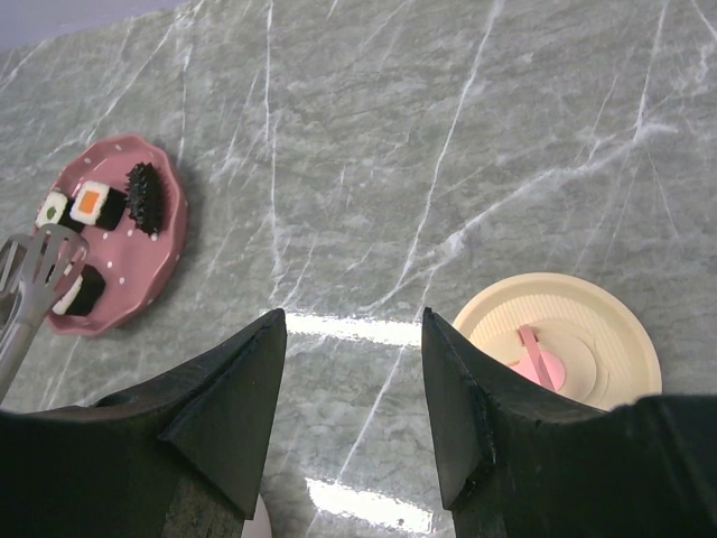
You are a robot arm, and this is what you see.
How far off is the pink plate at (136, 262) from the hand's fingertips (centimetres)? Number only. 32.3
